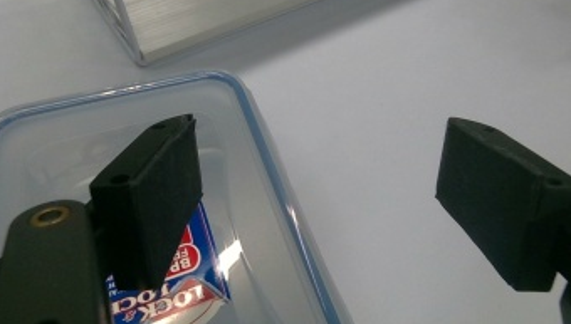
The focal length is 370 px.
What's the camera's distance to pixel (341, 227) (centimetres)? 22.0
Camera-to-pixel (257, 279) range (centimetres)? 20.0
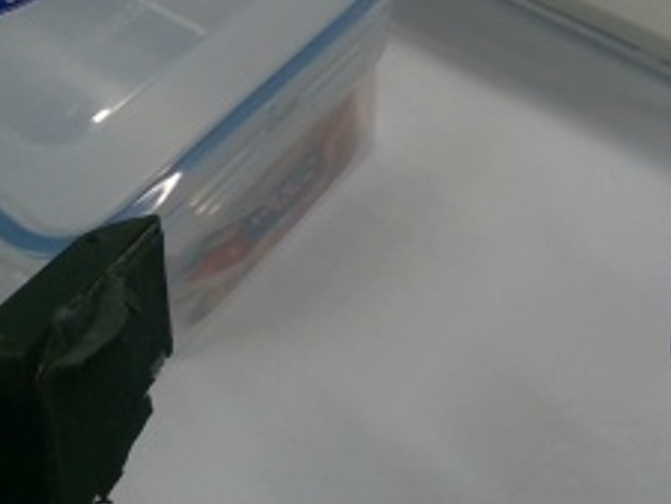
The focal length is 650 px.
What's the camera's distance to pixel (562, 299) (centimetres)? 19.3
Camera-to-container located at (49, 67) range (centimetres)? 15.6
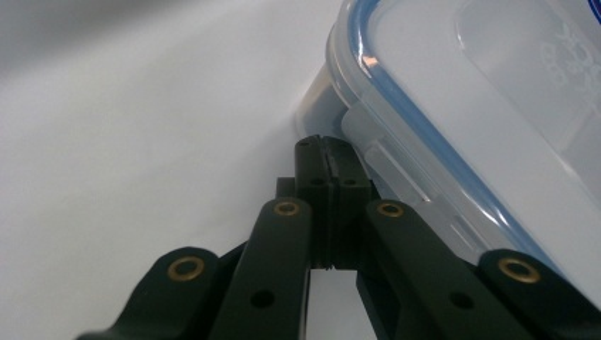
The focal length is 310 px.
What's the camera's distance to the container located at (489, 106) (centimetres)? 16.7
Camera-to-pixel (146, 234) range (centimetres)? 10.9
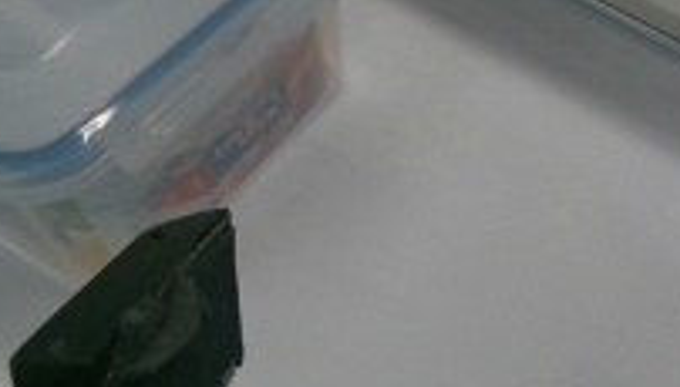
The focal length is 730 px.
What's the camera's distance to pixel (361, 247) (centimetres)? 22.2
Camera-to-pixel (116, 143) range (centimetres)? 16.5
